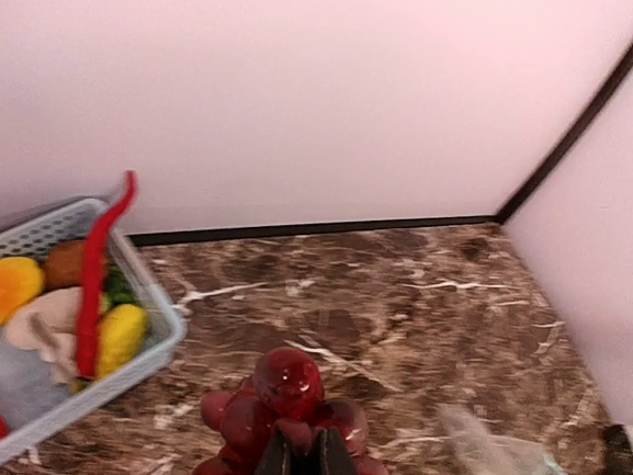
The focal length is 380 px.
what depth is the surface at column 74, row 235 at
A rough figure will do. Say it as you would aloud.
Thirty-nine centimetres.
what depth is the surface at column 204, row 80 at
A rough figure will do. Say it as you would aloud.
Thirty-six centimetres.
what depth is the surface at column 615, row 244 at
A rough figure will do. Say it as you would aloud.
Sixty-six centimetres.
